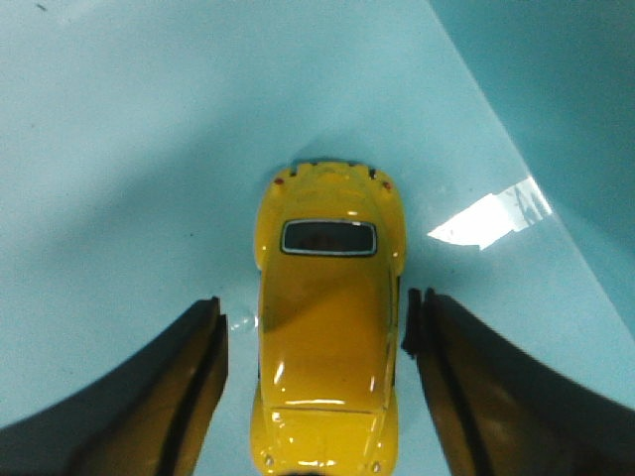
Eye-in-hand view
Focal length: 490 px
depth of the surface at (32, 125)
17.0 cm
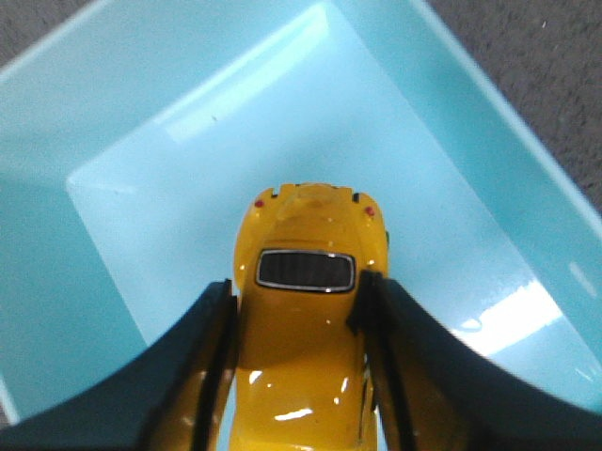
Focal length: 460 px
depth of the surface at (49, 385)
21.5 cm
